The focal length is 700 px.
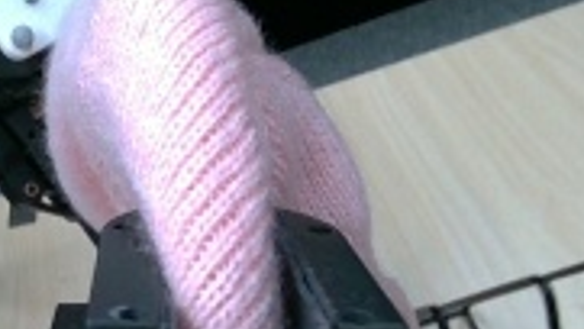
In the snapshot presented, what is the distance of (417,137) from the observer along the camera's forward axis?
50.5cm

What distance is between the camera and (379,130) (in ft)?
1.684

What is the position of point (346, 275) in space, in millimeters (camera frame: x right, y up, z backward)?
(6, -14, -90)

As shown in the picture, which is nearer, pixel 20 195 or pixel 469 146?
pixel 20 195

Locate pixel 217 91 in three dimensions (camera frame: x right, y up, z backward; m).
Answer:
(-0.009, 0.009, -0.088)

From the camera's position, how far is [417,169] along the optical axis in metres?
0.486

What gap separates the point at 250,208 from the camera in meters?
0.086

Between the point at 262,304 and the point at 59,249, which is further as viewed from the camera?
the point at 59,249

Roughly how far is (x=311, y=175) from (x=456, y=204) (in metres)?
0.340

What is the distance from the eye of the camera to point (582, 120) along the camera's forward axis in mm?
500

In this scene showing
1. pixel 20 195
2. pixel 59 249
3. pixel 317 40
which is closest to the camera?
pixel 20 195

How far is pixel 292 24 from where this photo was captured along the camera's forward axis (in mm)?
1394

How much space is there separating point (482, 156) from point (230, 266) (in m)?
0.423

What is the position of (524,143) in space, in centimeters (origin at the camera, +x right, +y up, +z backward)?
(14.5, 1.2, -49.3)

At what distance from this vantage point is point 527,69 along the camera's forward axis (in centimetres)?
53.8

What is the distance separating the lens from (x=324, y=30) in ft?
4.689

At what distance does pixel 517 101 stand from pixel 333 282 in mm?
457

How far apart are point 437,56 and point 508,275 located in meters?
0.194

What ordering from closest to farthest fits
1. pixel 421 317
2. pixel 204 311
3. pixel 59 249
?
1. pixel 204 311
2. pixel 421 317
3. pixel 59 249

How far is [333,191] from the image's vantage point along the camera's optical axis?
14.0 centimetres

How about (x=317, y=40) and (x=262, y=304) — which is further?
(x=317, y=40)

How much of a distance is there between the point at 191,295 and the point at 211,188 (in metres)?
0.013

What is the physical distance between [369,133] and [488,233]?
0.110 metres
